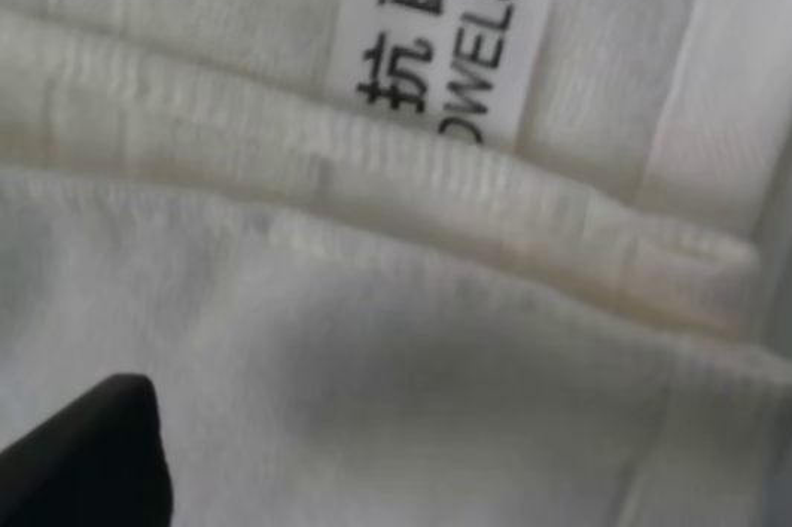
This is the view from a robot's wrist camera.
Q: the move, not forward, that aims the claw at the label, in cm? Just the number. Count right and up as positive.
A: [-0.8, 4.6]
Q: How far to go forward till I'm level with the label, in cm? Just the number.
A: 2.8
